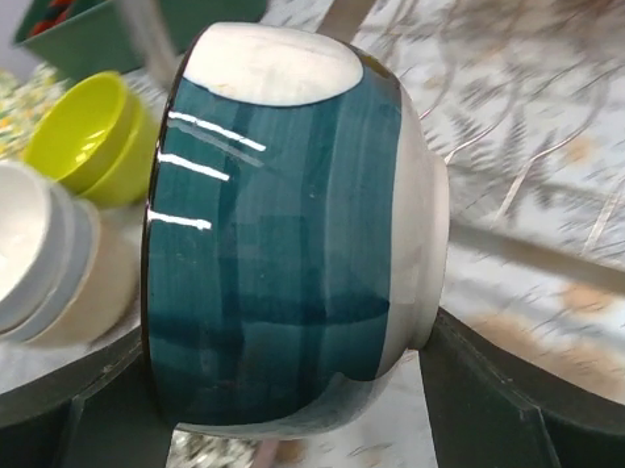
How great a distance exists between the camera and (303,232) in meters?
0.095

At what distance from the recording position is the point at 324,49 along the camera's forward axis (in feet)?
0.365

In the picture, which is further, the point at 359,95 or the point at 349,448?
the point at 349,448

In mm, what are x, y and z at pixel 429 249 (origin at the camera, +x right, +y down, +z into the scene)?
(26, 3, 113)

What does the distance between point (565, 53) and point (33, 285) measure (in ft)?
1.134

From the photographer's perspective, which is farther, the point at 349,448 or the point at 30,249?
the point at 30,249

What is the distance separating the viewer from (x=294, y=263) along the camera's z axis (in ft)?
0.310

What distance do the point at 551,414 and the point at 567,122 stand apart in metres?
0.249

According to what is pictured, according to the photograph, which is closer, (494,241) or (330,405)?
(330,405)

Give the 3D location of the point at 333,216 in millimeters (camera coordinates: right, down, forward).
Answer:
(4, -3, 97)

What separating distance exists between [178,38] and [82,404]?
0.493 m

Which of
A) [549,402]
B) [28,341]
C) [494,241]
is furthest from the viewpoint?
[28,341]

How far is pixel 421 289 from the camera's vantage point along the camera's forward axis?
0.373 feet

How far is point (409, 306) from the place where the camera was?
110 mm

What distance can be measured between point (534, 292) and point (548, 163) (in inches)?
2.89

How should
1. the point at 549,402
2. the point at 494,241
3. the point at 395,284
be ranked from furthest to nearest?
the point at 494,241 > the point at 395,284 > the point at 549,402

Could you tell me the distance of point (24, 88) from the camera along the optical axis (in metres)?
0.692

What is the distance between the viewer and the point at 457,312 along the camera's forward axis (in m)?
0.268

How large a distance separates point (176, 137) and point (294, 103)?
0.91 inches

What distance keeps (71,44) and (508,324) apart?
512 millimetres

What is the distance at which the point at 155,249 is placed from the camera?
0.095 metres

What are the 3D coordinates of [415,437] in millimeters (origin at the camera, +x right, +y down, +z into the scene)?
(50, 100, 250)

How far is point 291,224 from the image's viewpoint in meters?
0.094
